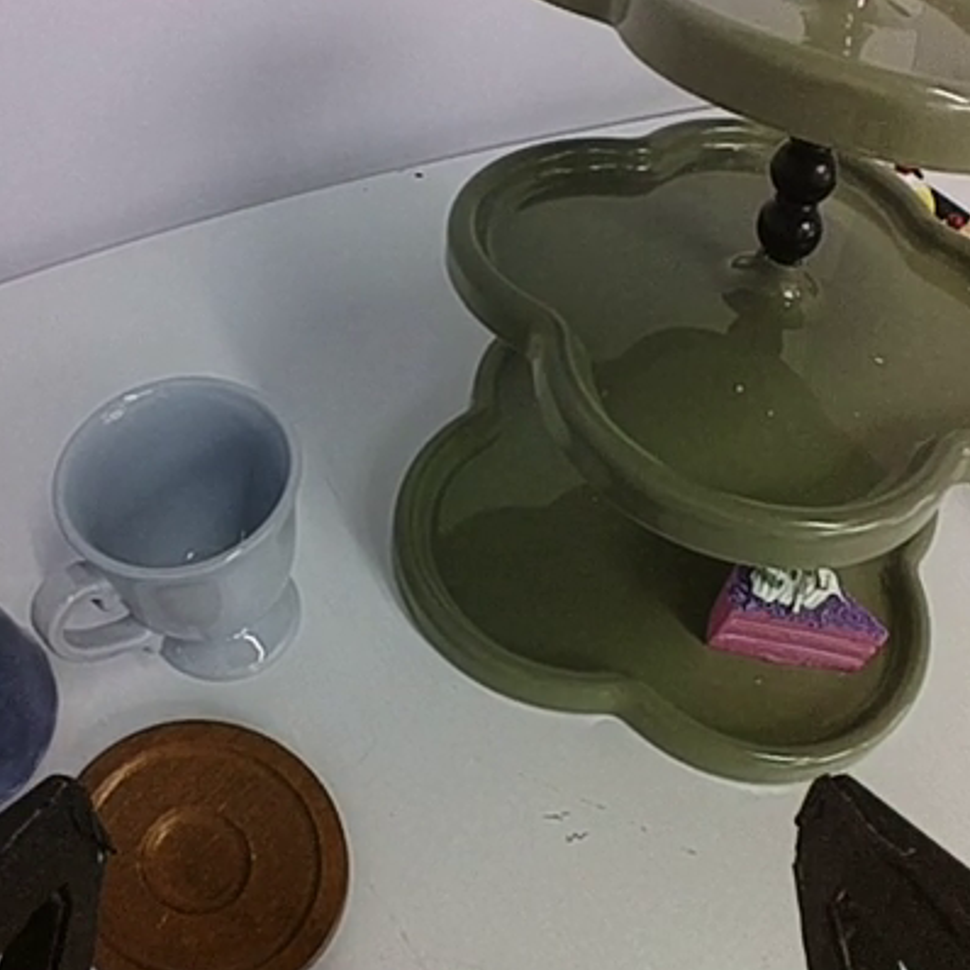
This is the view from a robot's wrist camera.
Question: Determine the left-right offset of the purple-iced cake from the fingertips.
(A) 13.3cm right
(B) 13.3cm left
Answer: (A)

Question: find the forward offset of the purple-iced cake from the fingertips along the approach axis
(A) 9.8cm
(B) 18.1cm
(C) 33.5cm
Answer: (B)

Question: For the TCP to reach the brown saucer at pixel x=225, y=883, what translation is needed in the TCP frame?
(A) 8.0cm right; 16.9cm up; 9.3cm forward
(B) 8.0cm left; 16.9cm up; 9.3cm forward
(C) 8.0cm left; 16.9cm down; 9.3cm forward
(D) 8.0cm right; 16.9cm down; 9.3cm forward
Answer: (C)

